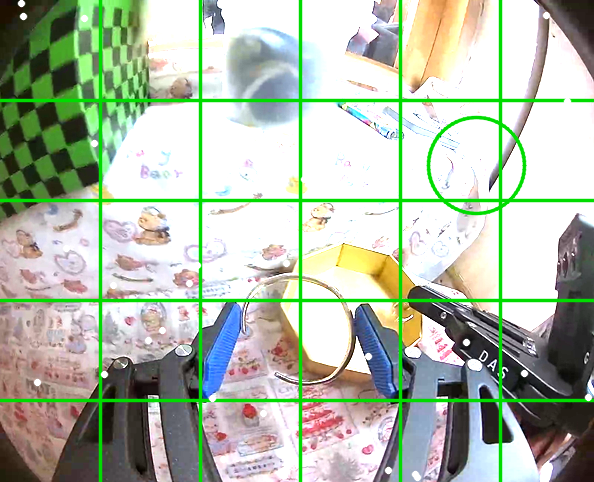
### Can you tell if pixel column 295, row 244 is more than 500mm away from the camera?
Nope

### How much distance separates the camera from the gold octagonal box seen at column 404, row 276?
Around 197mm

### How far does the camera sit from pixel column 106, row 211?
Around 110mm

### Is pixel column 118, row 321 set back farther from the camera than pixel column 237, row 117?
Yep

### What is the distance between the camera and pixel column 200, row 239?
Around 163mm

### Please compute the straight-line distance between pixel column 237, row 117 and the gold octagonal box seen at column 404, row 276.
Around 193mm

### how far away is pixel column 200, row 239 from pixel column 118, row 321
Around 122mm

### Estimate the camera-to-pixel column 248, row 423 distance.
Around 134mm

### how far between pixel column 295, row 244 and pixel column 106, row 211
Around 158mm

